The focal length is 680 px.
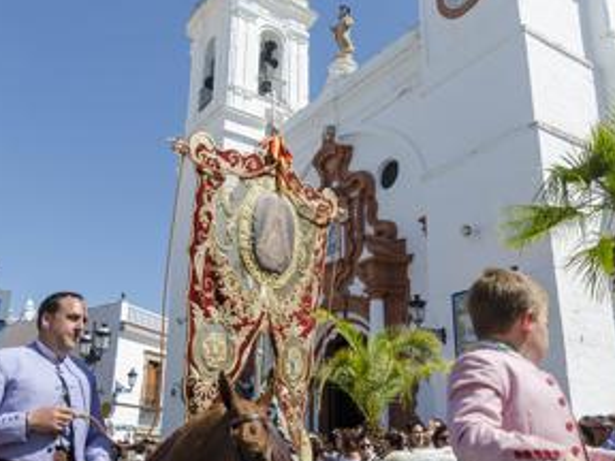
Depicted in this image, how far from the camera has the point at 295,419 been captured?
9.88 m

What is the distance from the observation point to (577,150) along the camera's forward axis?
1435 centimetres

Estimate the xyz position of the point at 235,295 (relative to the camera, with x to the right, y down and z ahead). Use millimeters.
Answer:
(-1070, 956, 10321)

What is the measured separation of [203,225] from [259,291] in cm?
133

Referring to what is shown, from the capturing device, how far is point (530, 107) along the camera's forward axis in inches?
548

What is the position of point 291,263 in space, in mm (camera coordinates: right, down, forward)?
(-260, 519, 11178)

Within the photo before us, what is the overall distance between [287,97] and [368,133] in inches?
236

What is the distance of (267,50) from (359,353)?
14643 mm

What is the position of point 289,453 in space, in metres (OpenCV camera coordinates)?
(-0.08, 1.02, 3.24)

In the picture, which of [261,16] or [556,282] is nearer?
[556,282]

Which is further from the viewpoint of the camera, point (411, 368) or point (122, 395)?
point (122, 395)

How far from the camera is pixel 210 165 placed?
422 inches

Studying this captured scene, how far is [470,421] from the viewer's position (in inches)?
70.4

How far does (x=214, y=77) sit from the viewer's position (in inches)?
931

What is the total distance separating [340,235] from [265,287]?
296 inches

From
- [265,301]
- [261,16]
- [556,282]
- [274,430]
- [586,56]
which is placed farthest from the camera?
[261,16]

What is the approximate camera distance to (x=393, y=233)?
55.6 feet

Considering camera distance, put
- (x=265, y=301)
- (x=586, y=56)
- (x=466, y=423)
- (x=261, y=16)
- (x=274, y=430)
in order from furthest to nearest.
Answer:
(x=261, y=16)
(x=586, y=56)
(x=265, y=301)
(x=274, y=430)
(x=466, y=423)

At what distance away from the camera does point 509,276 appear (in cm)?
207

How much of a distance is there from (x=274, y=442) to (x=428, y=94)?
48.2 feet

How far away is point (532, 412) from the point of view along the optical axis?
1.92 metres

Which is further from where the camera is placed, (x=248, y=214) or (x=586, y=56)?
(x=586, y=56)

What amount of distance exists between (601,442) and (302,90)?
63.8ft
